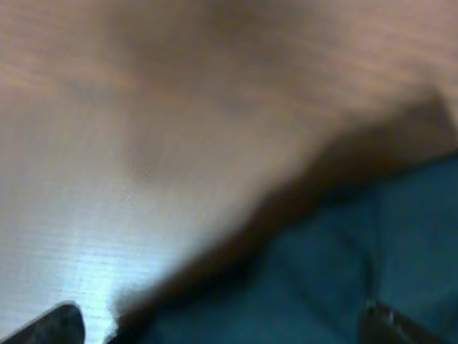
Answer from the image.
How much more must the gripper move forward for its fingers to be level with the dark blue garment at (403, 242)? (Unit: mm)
The dark blue garment at (403, 242) is 83 millimetres ahead.
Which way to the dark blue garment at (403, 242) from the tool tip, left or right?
Right for the dark blue garment at (403, 242).
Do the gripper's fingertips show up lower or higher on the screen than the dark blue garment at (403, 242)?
The gripper's fingertips are lower in the 2D image.
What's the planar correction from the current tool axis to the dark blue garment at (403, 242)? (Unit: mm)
The in-plane displacement from the gripper axis to the dark blue garment at (403, 242) amounts to 92 millimetres right and 31 millimetres down.
